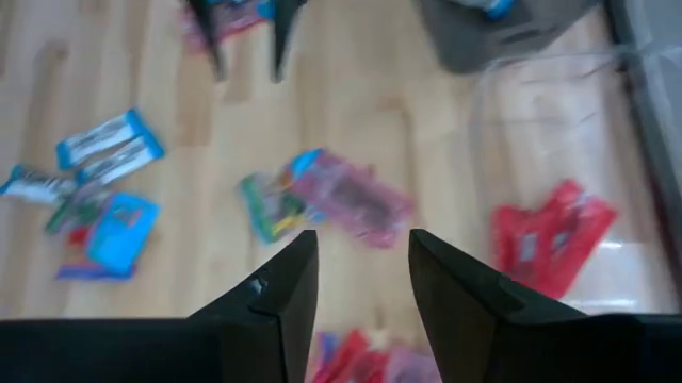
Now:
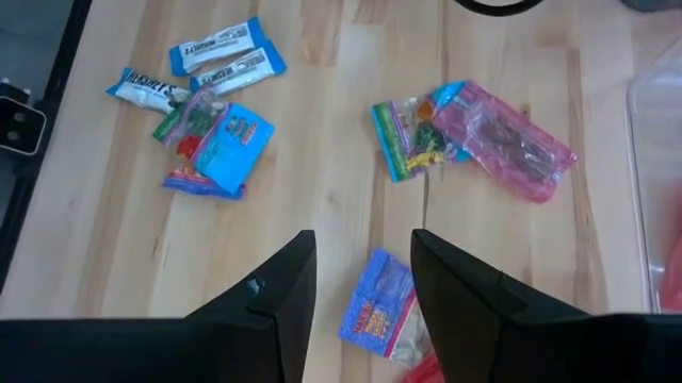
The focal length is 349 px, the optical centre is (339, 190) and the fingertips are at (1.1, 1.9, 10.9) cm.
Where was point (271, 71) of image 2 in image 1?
[150, 158]
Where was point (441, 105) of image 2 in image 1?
[300, 173]
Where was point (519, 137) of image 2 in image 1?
[366, 194]
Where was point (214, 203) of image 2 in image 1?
[109, 284]
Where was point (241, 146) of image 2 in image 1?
[128, 228]
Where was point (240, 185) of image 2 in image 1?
[130, 265]
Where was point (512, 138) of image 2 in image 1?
[360, 195]
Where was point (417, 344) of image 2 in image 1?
out of view
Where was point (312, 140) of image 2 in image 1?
[193, 216]
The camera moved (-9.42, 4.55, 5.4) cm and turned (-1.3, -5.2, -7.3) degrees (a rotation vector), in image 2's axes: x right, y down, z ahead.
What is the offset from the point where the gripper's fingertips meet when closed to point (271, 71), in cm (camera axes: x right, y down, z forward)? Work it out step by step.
Match in image 1: (150, 158)
Lens distortion: small
Without the rotation = (150, 158) rotated by (1.3, 5.2, 7.3) degrees = (194, 131)
Disparity in x = 194 − 271 = -77 px
Pixels from centre = 194 − 339 = -145 px
Depth = (focal length × move right − pixels from centre × move ahead) ÷ disparity = (349 × (-9.42) − (-145) × 5.4) ÷ (-77) = (-3287.58 − (-783)) ÷ (-77) = -2504.58 ÷ (-77) = 32.5 cm
Right of the camera ≈ -6.5 cm
Down from the camera ≈ -11.2 cm
Offset = (right, down, depth) − fingertips = (-6.5, -11.2, 32.5) − (1.1, 1.9, 10.9) = (-7.6, -13.1, 21.6) cm
Would the fingertips close on that exact spot? no
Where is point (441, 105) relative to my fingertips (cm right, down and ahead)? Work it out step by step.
Match in image 1: (300, 173)
Lens distortion: small
Without the rotation = (300, 173) rotated by (1.3, 5.2, 7.3) degrees = (335, 162)
Disparity in x = 335 − 441 = -106 px
Pixels from centre = 335 − 339 = -4 px
Depth = (focal length × move right − pixels from centre × move ahead) ÷ disparity = (349 × (-9.42) − (-4) × 5.4) ÷ (-106) = (-3287.58 − (-21.6)) ÷ (-106) = -3265.98 ÷ (-106) = 30.8 cm
Right of the camera = (x − centre x) × depth ÷ focal length = (441 − 339) × 30.8 ÷ 349 = 9.0 cm
Down from the camera = (y − centre y) × depth ÷ focal length = (105 − 190) × 30.8 ÷ 349 = -7.5 cm
Offset = (right, down, depth) − fingertips = (9.0, -7.5, 30.8) − (1.1, 1.9, 10.9) = (7.9, -9.4, 19.9) cm
Would the fingertips close on that exact spot? no
